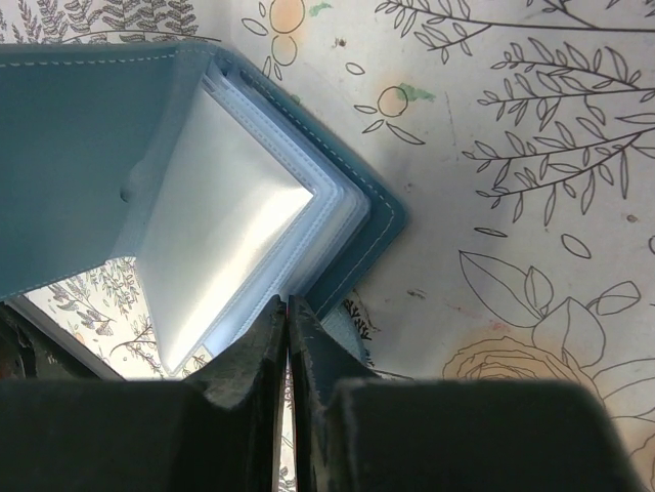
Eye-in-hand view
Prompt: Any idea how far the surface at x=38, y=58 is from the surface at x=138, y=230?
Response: Approximately 7.9 cm.

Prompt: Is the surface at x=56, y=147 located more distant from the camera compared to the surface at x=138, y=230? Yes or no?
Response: No.

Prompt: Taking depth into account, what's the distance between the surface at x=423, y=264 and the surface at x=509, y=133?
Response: Approximately 4.1 cm.

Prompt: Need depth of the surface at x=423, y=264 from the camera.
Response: Approximately 12.9 cm.

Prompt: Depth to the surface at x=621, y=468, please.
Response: Approximately 3.2 cm.

